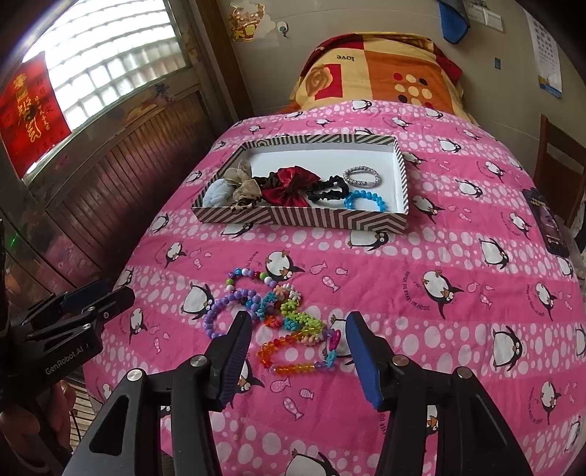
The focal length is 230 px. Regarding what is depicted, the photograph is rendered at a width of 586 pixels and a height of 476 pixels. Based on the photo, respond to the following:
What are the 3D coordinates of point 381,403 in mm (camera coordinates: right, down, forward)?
(29, 49, 61)

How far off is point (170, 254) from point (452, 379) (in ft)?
1.262

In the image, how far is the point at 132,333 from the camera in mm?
256

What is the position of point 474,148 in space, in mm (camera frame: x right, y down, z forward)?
(396, -245, 333)

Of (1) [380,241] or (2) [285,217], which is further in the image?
(2) [285,217]

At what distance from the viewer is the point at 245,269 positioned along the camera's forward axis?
0.908 feet

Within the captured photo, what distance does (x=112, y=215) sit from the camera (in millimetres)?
406

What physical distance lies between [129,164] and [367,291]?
60.0 centimetres

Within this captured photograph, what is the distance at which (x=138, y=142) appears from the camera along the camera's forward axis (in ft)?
1.407

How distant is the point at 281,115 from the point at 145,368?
673 millimetres

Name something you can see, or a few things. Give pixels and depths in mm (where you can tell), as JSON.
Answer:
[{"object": "pink blanket", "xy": [421, 330], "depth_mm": 194}, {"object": "bead bracelets", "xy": [271, 315]}]

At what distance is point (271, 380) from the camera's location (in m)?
0.196

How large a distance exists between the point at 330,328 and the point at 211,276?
6.74 inches

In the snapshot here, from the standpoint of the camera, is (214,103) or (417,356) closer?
(417,356)

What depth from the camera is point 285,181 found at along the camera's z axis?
343 mm

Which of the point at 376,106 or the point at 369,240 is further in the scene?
the point at 376,106

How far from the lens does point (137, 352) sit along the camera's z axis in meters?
0.236

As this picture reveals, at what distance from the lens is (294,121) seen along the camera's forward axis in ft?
1.711
